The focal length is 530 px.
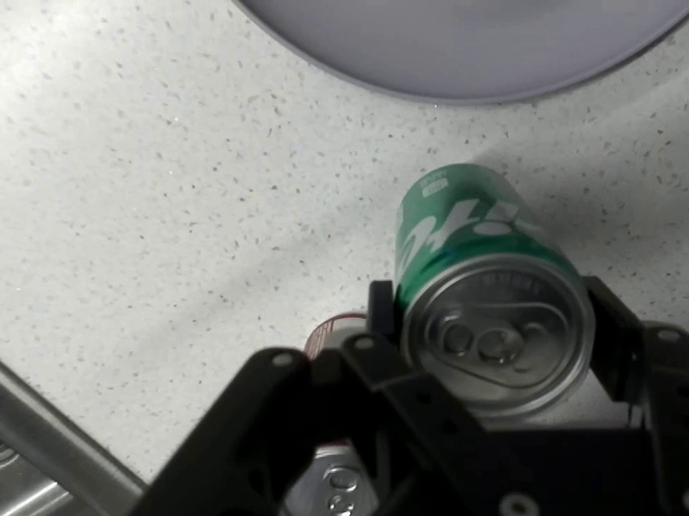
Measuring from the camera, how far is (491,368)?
0.145 meters

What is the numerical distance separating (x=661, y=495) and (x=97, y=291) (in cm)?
28.4

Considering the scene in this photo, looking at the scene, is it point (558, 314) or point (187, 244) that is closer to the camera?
point (558, 314)

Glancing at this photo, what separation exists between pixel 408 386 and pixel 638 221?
21.0cm

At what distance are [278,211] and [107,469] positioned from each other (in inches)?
8.20

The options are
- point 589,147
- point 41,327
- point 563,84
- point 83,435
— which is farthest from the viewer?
point 83,435

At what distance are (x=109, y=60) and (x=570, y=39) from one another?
20.3cm

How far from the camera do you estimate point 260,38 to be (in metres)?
0.236

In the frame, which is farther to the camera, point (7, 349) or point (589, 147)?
point (7, 349)

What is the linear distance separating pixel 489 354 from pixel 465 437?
0.063 m

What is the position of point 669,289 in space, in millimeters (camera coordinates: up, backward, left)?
(-17, -267, -173)

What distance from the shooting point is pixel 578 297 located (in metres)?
0.137

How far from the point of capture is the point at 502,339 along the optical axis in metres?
0.142

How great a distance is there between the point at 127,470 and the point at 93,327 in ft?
0.344

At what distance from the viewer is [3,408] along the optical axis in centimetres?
33.1

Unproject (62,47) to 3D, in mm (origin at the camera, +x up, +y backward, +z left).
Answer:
(93, -245, 124)

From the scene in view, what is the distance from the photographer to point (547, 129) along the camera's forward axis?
0.790 ft

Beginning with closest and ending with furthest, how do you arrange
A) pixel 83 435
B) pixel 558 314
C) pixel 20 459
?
pixel 558 314 < pixel 83 435 < pixel 20 459

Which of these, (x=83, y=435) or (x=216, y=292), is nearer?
(x=216, y=292)

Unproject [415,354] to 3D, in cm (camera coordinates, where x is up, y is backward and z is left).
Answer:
(-2.7, -14.6, -2.0)

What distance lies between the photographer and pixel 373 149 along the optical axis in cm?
25.1

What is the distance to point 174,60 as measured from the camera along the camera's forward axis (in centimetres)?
24.3

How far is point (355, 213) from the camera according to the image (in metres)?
0.265
